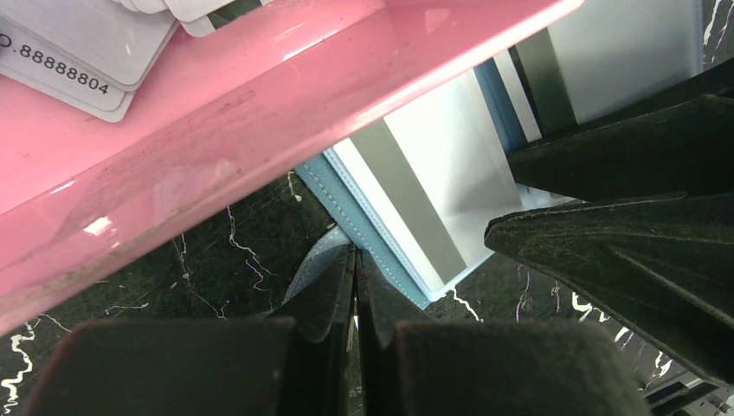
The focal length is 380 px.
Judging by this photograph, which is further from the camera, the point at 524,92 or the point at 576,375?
the point at 524,92

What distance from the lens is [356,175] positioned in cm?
12.7

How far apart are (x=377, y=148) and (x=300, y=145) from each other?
2.98 inches

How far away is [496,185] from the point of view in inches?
5.92

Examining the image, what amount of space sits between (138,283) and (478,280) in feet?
0.48

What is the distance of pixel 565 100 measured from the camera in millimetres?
136

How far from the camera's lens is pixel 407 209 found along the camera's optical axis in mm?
140

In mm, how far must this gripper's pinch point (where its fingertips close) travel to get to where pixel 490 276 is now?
80

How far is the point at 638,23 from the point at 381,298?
12.8 centimetres

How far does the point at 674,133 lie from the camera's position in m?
0.12

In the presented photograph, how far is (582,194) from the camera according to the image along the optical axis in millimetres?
147

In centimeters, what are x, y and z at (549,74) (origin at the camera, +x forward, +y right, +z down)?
(12.9, 6.6, -4.8)

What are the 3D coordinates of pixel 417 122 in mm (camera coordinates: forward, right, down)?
(127, 19, -30)

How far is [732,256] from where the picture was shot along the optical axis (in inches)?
3.63

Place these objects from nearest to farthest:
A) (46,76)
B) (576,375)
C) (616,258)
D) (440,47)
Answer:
(576,375)
(440,47)
(46,76)
(616,258)

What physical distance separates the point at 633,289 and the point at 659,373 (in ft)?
0.94

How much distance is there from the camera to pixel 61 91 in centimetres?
8.9

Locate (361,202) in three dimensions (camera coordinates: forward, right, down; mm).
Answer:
(134, 0, -3)

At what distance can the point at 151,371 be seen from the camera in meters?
0.03

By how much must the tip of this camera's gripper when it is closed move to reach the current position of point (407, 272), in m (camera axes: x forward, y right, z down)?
(0.006, 0.022, 0.008)

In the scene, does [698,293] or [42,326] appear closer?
[698,293]

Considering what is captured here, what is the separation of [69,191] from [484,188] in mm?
135

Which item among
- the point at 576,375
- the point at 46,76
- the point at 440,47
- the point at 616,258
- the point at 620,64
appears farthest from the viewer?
the point at 620,64

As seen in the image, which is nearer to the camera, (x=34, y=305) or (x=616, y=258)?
(x=34, y=305)

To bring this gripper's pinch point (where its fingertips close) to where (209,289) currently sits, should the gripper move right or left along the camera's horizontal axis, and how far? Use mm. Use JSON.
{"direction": "left", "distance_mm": 53}

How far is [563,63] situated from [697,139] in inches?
1.84

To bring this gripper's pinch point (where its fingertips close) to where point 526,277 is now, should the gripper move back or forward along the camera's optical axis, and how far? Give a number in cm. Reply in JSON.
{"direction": "forward", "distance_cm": 5.1}
